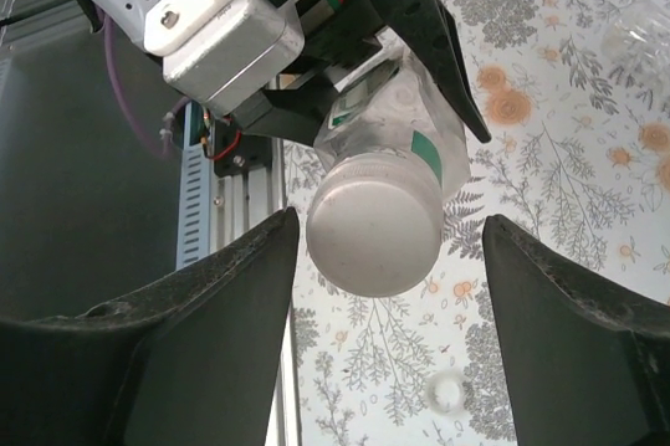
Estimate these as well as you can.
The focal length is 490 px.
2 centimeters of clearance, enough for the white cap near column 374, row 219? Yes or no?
no
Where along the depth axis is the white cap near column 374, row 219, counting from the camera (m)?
0.136
